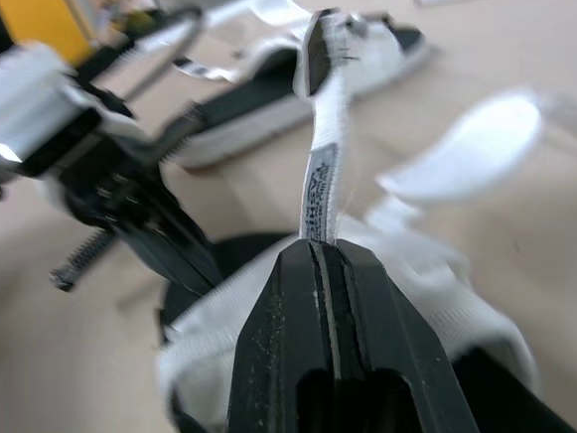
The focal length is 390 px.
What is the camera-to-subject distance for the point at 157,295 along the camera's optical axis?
0.790 feet

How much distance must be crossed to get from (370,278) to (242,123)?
0.250 m

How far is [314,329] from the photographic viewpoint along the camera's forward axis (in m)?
0.061

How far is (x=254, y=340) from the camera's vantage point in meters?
0.062

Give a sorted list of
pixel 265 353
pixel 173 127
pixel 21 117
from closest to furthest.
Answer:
pixel 265 353 < pixel 21 117 < pixel 173 127

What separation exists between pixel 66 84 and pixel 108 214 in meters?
0.059

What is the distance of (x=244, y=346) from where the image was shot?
62mm

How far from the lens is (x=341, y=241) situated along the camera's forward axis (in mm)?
87

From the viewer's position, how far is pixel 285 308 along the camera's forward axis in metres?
0.065

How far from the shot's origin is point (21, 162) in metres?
0.150

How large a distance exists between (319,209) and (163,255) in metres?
0.126

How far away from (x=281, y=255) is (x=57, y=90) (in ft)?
0.437

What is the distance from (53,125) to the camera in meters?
0.154

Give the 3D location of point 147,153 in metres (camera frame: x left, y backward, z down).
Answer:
(0.070, -0.191, -0.031)

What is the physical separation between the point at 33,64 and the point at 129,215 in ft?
0.247

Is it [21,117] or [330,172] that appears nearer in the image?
[330,172]

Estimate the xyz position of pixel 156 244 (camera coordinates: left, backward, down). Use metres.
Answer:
(0.067, -0.194, 0.014)

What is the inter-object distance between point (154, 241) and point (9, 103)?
84 millimetres

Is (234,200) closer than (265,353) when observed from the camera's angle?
No

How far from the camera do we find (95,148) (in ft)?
0.559

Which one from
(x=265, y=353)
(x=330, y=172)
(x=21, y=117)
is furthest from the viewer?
(x=21, y=117)

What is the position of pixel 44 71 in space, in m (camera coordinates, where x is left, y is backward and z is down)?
(0.098, -0.152, -0.059)

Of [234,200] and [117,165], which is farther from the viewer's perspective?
[234,200]
